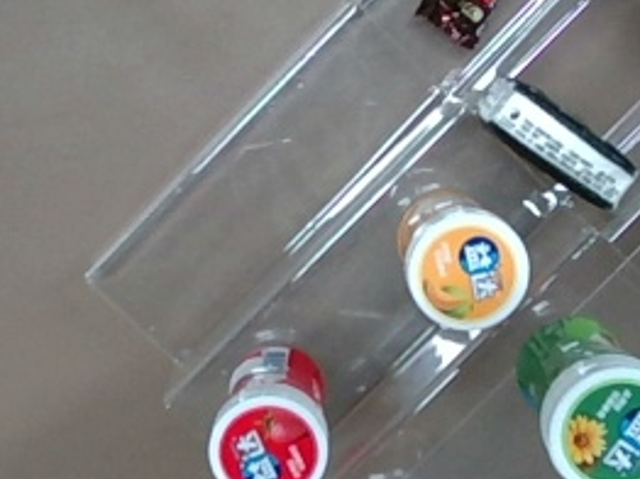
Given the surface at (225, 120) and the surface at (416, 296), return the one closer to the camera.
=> surface at (416, 296)
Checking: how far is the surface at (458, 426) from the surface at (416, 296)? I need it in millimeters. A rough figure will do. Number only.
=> 201
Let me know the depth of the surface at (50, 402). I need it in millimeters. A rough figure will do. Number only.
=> 595
